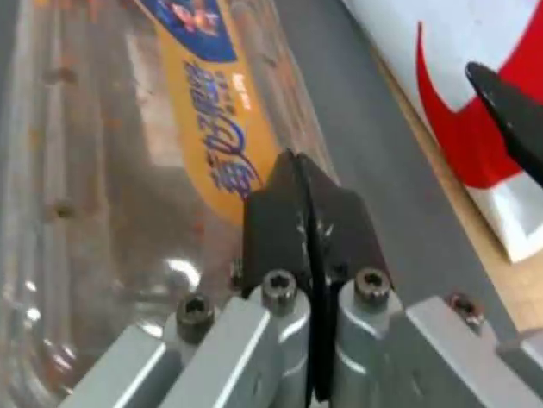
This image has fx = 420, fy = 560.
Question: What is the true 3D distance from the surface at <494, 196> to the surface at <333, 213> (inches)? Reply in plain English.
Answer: In the real scene, the surface at <494, 196> and the surface at <333, 213> are separated by 8.6 in, point to point.

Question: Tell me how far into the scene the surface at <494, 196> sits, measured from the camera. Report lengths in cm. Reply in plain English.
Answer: The surface at <494, 196> lies at roughly 29.1 cm from the camera.

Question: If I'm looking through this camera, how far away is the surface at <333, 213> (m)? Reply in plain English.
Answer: The z-distance from the camera to the surface at <333, 213> is 0.119 m.

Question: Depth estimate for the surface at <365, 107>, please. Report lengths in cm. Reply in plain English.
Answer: Seen from the camera, the surface at <365, 107> lies at a depth of 29.7 cm.

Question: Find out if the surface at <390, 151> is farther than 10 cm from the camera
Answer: yes

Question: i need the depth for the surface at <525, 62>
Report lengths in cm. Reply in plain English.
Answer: The depth of the surface at <525, 62> is 24.8 cm.

